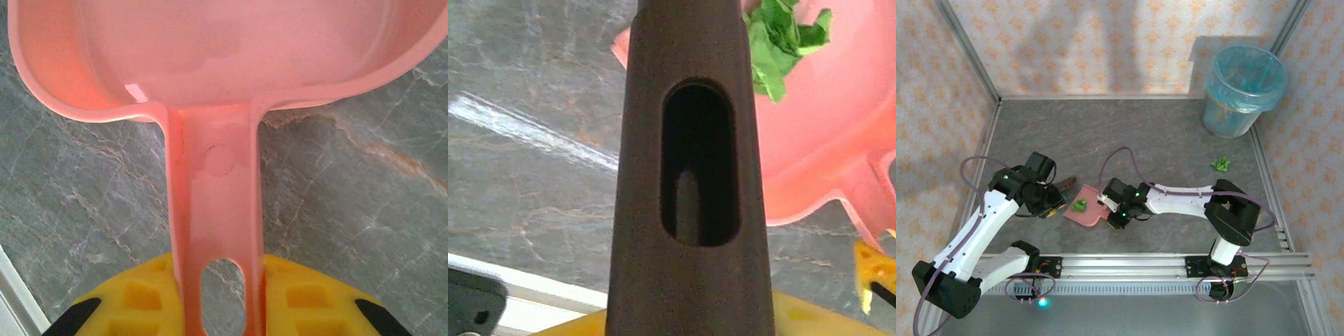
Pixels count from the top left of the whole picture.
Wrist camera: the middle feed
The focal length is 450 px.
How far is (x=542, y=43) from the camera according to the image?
0.654 feet

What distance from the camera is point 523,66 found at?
0.664ft

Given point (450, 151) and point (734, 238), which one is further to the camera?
point (450, 151)

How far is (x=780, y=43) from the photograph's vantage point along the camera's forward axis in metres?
0.209

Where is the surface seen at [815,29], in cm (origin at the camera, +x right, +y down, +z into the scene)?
(6.9, -6.7, 21.3)

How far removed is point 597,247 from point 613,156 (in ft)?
0.186

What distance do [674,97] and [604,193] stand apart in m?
0.173

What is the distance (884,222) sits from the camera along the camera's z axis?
0.251 m

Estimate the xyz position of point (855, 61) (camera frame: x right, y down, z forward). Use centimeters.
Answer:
(9.9, -5.8, 23.8)

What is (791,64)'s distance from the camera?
21.5cm

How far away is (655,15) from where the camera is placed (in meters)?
0.078

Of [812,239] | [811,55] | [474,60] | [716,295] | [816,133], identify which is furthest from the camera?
[812,239]

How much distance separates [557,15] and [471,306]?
0.521 feet

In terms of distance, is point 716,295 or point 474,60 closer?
point 716,295

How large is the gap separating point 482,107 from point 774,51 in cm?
13.8

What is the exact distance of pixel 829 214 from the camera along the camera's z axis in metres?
0.283

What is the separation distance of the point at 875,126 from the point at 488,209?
21.5cm

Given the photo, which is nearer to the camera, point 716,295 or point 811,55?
point 716,295

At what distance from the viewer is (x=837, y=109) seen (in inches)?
9.78

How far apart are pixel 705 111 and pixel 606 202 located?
0.175m

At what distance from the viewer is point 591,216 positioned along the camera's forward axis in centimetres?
24.5

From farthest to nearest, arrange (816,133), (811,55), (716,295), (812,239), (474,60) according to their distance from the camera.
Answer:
(812,239), (816,133), (811,55), (474,60), (716,295)

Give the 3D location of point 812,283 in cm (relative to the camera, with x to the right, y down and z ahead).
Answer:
(9.7, 7.9, 30.8)
